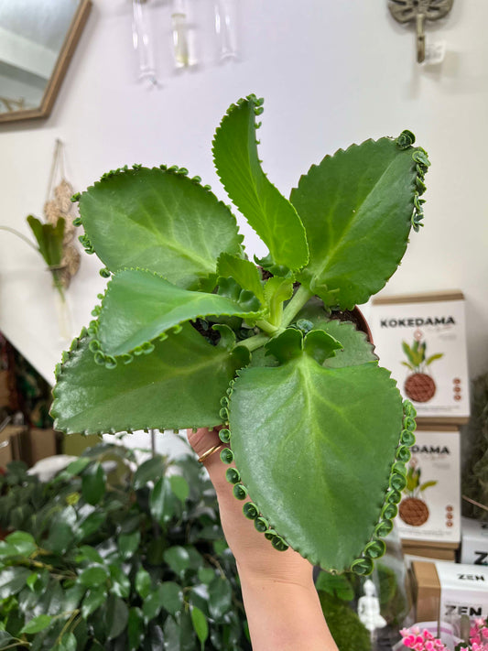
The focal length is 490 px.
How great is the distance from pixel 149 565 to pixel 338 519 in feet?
2.97

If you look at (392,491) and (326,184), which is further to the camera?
(326,184)

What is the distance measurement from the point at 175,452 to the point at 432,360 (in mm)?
759

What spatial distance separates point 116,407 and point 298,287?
21 centimetres

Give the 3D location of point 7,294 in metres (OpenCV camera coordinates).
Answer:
(-0.78, -0.10, 1.60)

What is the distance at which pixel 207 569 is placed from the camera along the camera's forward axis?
93 centimetres

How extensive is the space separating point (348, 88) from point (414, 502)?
3.29 ft

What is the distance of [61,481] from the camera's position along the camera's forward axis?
125cm

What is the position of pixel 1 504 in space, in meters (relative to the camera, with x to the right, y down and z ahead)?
(-0.59, 0.44, 1.19)

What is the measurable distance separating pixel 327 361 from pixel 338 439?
91mm

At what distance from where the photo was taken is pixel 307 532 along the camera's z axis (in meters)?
0.25

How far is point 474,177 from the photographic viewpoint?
3.74ft

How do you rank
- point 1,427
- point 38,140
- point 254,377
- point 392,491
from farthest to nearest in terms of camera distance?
1. point 1,427
2. point 38,140
3. point 254,377
4. point 392,491

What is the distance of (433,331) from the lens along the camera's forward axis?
1140 millimetres

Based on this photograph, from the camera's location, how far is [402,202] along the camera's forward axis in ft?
1.18

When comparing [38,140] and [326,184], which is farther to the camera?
[38,140]

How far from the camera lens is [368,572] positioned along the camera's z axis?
0.80 ft

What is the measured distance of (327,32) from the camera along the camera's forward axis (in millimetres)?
1158

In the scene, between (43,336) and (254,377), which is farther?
(43,336)

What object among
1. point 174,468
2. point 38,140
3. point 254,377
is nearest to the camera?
point 254,377

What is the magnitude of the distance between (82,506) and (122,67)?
3.75 feet

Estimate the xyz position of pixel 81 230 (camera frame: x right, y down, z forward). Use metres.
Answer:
(-0.50, -0.29, 1.48)

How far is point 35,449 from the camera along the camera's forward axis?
1971 millimetres
